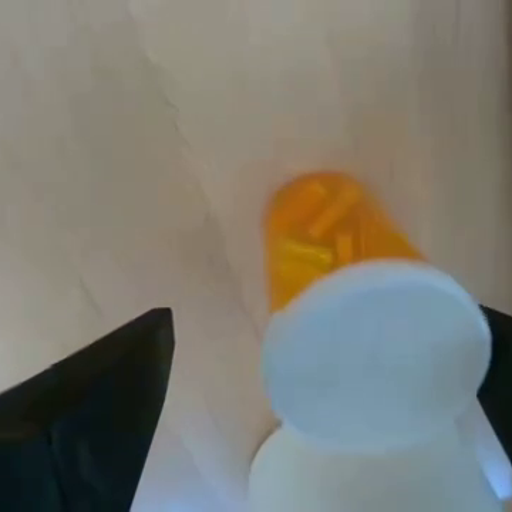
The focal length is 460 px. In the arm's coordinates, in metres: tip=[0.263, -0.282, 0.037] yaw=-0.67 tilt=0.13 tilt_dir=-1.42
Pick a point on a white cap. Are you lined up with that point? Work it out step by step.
White cap: at (374, 342)
Spot straight below the gripper: (315, 331)
Offset right in the picture ≈ 0.006 m
Offset up in the picture ≈ 0.011 m, after correcting for the viewing angle (in raw pixels, the point is below the landing spot)
Picture right, in the arm's axes = (cos(yaw), sin(yaw)) = (cos(-0.67), sin(-0.67)) = (0.784, -0.621)
Picture up, in the arm's axes = (-sin(yaw), cos(yaw)) = (0.621, 0.784)
Move = offset right · picture right + offset up · picture up = 0.006 · (0.784, -0.621) + 0.011 · (0.621, 0.784) = (0.012, 0.005) m
Target = tip + move = (0.263, -0.282) + (0.012, 0.005) = (0.275, -0.277) m
Length of the move = √(0.012² + 0.005²) = 0.013 m
Lined up (within 0.02 m)? 0.013 < 0.02, so yes
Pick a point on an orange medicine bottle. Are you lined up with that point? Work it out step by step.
Orange medicine bottle: at (322, 235)
Spot straight below the gripper: (315, 331)
Offset right in the picture ≈ 0.005 m
Offset up in the picture ≈ 0.017 m
Picture right, in the arm's axes = (cos(yaw), sin(yaw)) = (cos(-0.67), sin(-0.67)) = (0.784, -0.621)
Picture up, in the arm's axes = (-sin(yaw), cos(yaw)) = (0.621, 0.784)
Move = offset right · picture right + offset up · picture up = 0.005 · (0.784, -0.621) + 0.017 · (0.621, 0.784) = (0.014, 0.010) m
Target = tip + move = (0.263, -0.282) + (0.014, 0.010) = (0.277, -0.272) m
Length of the move = √(0.014² + 0.010²) = 0.017 m
Lined up (within 0.02 m)? 0.017 < 0.02, so yes
